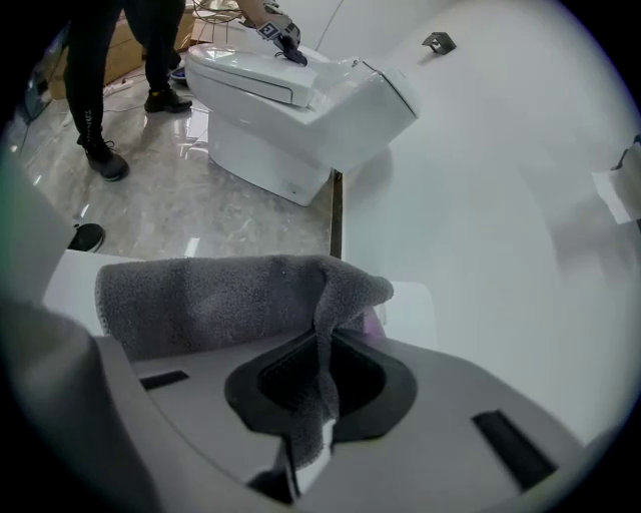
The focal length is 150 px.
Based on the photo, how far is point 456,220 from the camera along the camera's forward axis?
12.36 inches

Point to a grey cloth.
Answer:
(221, 296)

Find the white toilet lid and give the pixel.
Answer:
(254, 76)

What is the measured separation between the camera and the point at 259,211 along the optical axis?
2.028 ft

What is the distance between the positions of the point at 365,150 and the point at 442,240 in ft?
1.144

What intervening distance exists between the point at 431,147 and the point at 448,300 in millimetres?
505

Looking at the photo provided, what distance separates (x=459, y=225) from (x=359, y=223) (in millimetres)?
397

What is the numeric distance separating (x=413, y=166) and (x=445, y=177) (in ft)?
0.475

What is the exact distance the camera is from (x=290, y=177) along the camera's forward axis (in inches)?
23.89

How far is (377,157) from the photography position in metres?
0.642

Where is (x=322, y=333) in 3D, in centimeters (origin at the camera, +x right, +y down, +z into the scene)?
(0.0, 5.2, 9.6)

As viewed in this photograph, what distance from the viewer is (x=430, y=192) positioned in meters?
0.392

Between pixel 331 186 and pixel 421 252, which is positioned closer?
pixel 421 252

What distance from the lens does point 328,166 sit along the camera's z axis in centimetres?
49.1

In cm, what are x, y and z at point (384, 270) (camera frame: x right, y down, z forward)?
(20.6, 4.8, 48.7)

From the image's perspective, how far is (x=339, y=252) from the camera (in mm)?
717

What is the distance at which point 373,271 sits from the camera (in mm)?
527

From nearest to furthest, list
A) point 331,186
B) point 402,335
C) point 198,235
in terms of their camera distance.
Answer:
point 402,335
point 198,235
point 331,186

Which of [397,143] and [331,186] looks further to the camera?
[331,186]
